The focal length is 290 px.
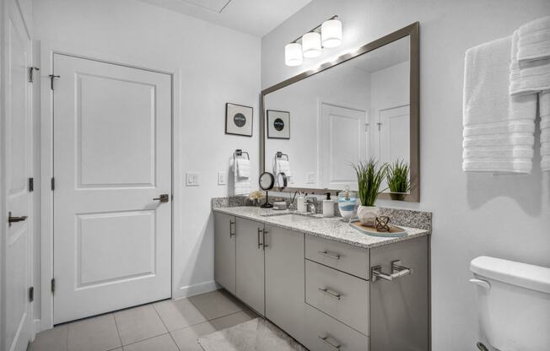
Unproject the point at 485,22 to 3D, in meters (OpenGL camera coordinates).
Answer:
(0.98, 0.72, -1.38)

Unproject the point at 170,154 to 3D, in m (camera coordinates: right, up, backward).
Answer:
(-0.88, 0.17, -2.48)

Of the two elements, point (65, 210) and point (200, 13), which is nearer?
point (65, 210)

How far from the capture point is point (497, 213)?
1.35m

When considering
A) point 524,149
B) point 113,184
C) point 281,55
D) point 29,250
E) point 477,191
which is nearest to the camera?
point 524,149

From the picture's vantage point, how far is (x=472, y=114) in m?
1.33

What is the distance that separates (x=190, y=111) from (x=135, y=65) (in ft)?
1.76

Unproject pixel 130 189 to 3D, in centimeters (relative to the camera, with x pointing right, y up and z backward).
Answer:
(-113, -11, -231)

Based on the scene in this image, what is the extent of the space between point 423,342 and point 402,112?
1275 millimetres

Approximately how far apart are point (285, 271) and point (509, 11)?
5.66 feet

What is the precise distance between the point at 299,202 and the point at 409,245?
101 centimetres

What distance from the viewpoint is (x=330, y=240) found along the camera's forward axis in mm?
1522

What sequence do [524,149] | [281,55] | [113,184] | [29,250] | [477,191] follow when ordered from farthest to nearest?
[281,55]
[113,184]
[29,250]
[477,191]
[524,149]

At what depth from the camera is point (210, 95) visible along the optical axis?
2686 mm

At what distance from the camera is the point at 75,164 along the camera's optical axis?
2109mm

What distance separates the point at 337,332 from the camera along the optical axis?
1.47m

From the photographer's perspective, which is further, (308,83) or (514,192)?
(308,83)

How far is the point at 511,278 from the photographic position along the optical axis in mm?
1136

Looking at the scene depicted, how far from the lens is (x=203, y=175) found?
264 centimetres

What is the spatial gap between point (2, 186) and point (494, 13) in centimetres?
233

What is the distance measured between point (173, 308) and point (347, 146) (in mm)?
1846

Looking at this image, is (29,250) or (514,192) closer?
(514,192)

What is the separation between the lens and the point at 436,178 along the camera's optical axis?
158cm
